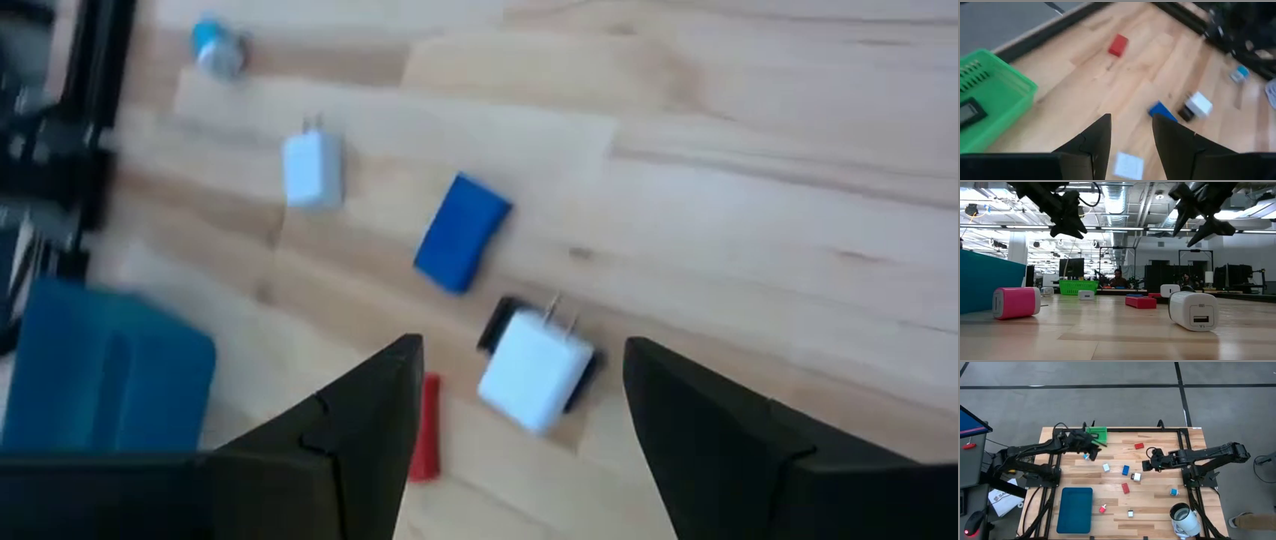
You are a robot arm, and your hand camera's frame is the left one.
Operator: State the gripper-frame displacement from the fingertips to the white cube at column 535, row 367.
a. 1.5 centimeters to the right, 6.6 centimeters up, 10.1 centimeters forward
b. 1.5 centimeters to the right, 6.6 centimeters down, 10.1 centimeters forward
Robot: b.
